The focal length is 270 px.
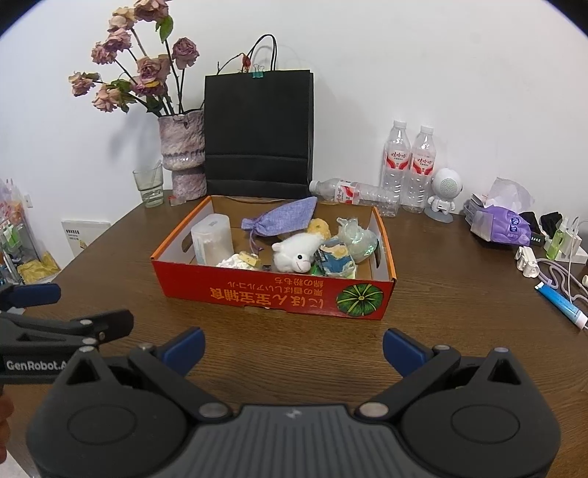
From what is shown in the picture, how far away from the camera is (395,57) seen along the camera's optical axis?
485 mm

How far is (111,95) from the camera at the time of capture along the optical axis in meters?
0.429

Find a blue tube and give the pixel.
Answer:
(562, 303)

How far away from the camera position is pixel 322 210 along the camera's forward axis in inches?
20.47

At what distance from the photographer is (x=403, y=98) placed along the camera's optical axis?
0.544 metres

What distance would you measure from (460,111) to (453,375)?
0.719 metres

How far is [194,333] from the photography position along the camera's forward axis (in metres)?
0.117

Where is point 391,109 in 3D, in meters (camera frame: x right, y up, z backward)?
(0.238, 0.386, -0.568)

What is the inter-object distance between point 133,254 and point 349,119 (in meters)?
0.591

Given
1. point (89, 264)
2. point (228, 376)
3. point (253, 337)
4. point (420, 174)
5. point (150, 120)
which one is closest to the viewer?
point (228, 376)

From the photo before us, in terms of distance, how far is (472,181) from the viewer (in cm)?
61.8

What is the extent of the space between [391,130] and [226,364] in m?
0.632

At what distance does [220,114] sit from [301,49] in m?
0.263

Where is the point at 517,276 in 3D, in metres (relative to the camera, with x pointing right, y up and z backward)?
(0.479, -0.025, -0.446)

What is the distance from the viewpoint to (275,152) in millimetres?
581

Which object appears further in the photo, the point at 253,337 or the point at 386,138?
the point at 386,138

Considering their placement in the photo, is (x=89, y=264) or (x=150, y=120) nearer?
(x=89, y=264)

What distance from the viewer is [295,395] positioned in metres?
0.273
